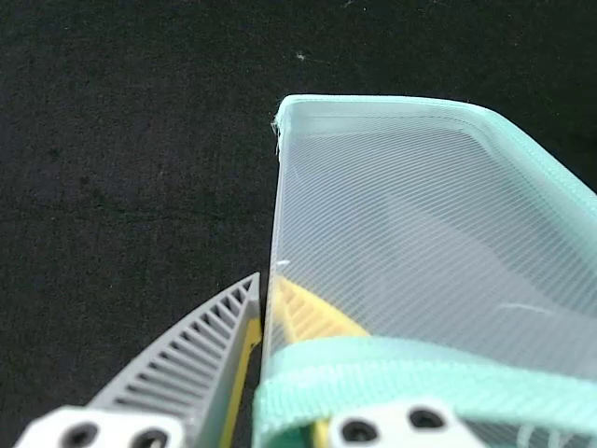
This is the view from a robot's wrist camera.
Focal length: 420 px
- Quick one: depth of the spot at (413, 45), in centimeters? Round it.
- 28 cm.
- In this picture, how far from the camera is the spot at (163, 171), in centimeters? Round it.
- 28 cm.
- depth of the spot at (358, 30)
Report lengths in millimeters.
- 292 mm.
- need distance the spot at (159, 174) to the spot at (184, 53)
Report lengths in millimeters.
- 97 mm.
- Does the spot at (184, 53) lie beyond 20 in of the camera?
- No.
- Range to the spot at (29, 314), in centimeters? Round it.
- 26 cm.
